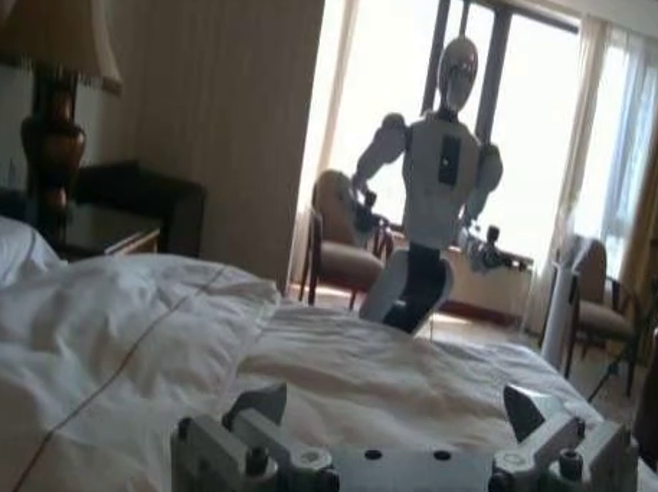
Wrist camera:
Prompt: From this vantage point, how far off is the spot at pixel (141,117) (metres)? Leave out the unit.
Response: 3.293

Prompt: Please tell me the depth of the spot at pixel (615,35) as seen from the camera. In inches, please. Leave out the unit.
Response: 172.9

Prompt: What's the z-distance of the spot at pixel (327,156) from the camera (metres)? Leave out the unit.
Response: 4.353

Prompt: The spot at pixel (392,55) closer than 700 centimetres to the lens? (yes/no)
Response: yes

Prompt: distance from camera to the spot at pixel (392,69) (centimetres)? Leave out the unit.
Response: 444.1

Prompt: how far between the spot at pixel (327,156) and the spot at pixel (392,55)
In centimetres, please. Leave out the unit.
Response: 97.0

